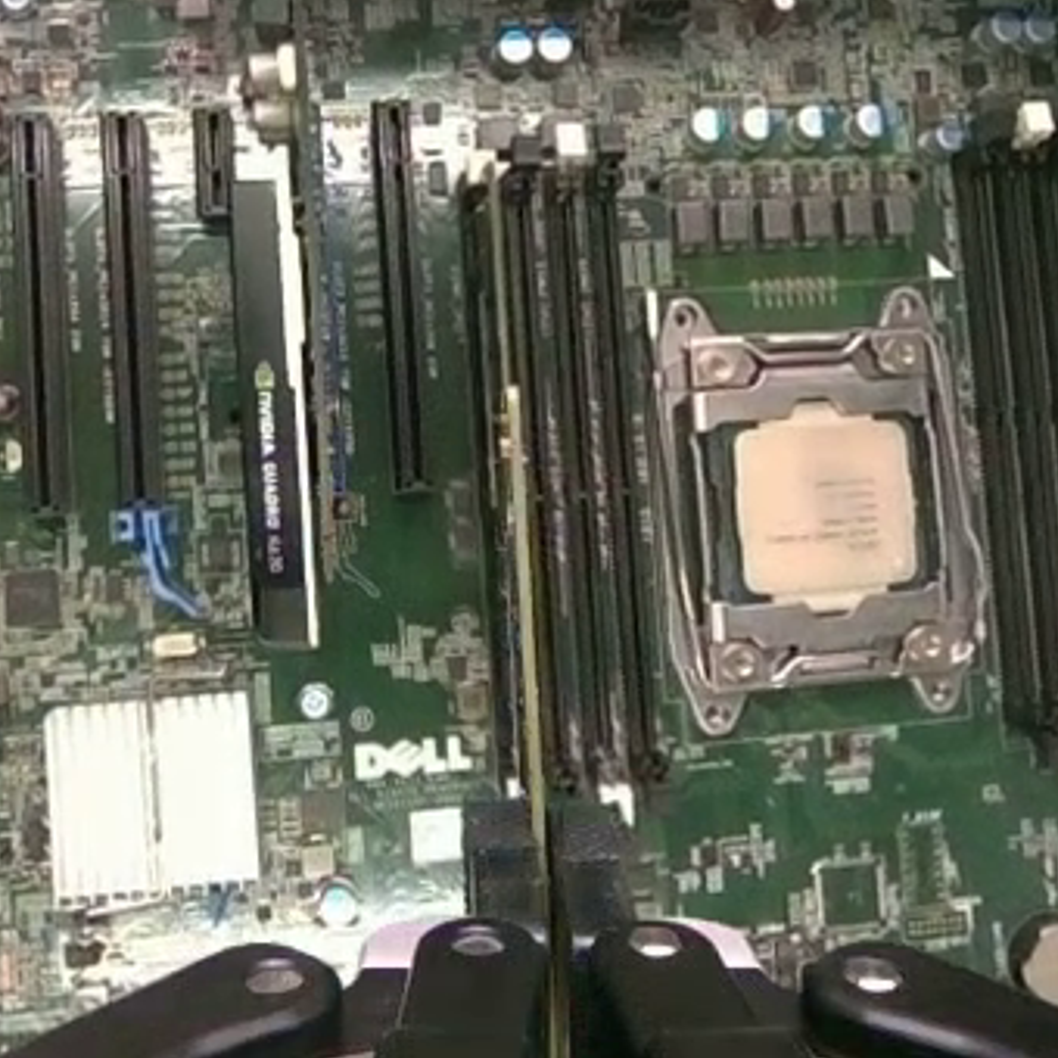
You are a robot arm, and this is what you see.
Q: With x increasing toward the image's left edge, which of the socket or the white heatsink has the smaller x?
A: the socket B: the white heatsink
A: A
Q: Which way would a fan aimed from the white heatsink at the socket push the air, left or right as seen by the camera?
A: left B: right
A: B
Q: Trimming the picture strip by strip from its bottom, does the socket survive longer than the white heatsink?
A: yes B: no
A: A
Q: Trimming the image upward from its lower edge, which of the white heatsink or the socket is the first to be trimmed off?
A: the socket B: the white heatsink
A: B
